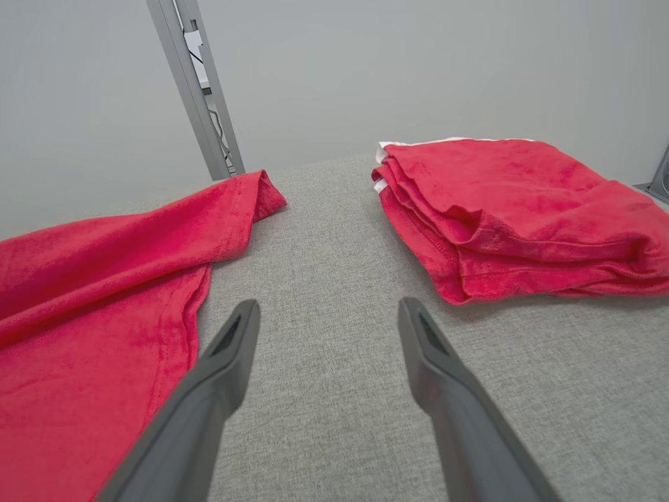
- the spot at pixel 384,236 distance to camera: 240 mm.
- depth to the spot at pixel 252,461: 132 mm.
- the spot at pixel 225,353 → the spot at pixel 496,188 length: 199 mm.
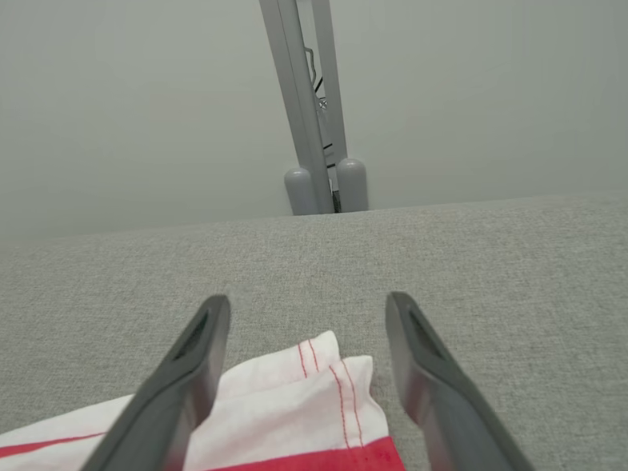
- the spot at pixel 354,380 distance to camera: 150 mm.
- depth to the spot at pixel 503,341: 177 mm.
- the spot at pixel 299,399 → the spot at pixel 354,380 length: 22 mm.
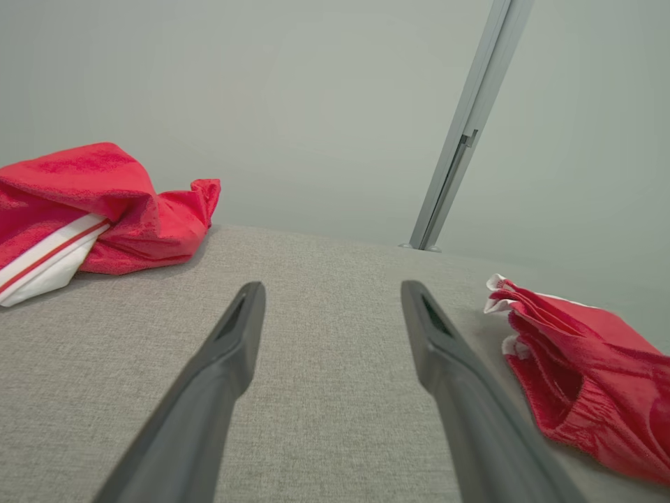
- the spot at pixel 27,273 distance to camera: 239 mm.
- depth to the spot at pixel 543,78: 619 mm.
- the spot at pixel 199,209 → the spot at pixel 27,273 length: 158 mm.
